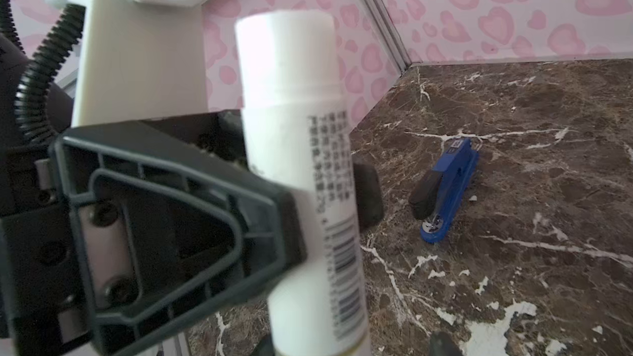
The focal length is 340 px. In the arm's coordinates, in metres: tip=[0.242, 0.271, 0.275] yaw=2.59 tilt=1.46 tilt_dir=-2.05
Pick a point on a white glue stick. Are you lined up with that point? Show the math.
White glue stick: pixel (295, 106)
Spot straight below the gripper: (348, 324)
Error right in the image ≈ 0.020 m, ignoring height (the point only appears left of the landing spot because of the viewpoint)
Error up in the image ≈ 0.013 m
Image right, in the arm's axes = (cos(yaw), sin(yaw)) = (cos(2.59), sin(2.59)) = (-0.852, 0.524)
Image up, in the arm's axes = (-sin(yaw), cos(yaw)) = (-0.524, -0.852)
Move = error right × image right + error up × image up = 0.020 × (-0.852, 0.524) + 0.013 × (-0.524, -0.852) = (-0.024, -0.001) m
New position = tip + move = (0.242, 0.271) + (-0.024, -0.001) = (0.218, 0.270) m
Distance to move = √((-0.024)² + (-0.001)²) = 0.024 m
Lined up (within 0.02 m)? 0.024 ≥ 0.02, so no
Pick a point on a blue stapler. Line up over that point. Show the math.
Blue stapler: pixel (437, 193)
Spot straight below the gripper: (348, 324)
Error right in the image ≈ -0.016 m, ignoring height (the point only appears right of the landing spot because of the viewpoint)
Error up in the image ≈ 0.268 m
Image right, in the arm's axes = (cos(yaw), sin(yaw)) = (cos(2.59), sin(2.59)) = (-0.852, 0.524)
Image up, in the arm's axes = (-sin(yaw), cos(yaw)) = (-0.524, -0.852)
Move = error right × image right + error up × image up = -0.016 × (-0.852, 0.524) + 0.268 × (-0.524, -0.852) = (-0.127, -0.237) m
New position = tip + move = (0.242, 0.271) + (-0.127, -0.237) = (0.115, 0.034) m
Distance to move = √((-0.127)² + (-0.237)²) = 0.269 m
Lined up already (within 0.02 m)? 0.269 ≥ 0.02, so no
